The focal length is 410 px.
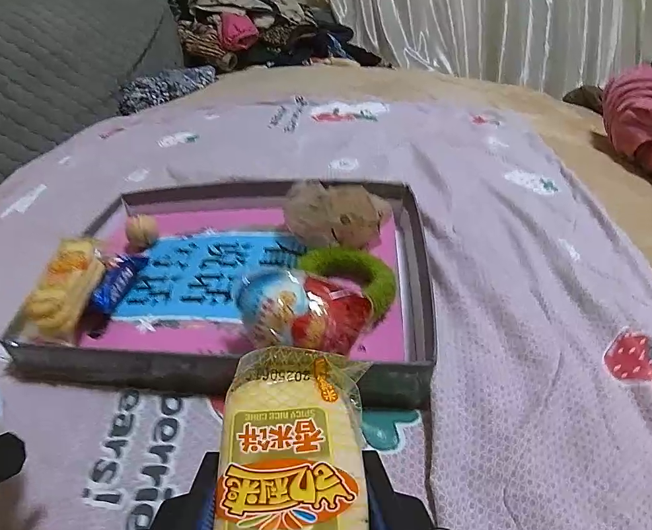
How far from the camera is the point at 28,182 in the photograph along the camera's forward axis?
566 mm

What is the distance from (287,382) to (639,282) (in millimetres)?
369

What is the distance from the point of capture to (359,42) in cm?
214.9

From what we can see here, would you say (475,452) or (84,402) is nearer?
(475,452)

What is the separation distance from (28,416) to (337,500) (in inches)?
9.47

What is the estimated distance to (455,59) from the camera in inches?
84.96

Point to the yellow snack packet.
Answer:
[291,492]

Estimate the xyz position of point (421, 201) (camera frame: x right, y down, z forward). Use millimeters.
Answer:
(96, -66, 400)

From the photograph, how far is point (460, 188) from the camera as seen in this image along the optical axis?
1.409 ft

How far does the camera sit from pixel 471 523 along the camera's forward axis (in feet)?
0.481

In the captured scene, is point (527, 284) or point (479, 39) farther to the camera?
point (479, 39)

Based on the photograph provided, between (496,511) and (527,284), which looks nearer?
(496,511)

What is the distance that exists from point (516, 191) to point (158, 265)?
1.287ft

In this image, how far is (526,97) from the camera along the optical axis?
1.128 metres

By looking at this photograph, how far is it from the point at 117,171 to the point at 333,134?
0.317 meters

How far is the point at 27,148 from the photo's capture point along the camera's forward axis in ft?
2.435

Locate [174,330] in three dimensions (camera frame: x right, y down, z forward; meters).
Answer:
(-0.106, 0.043, 0.266)

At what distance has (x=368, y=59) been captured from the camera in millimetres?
1938
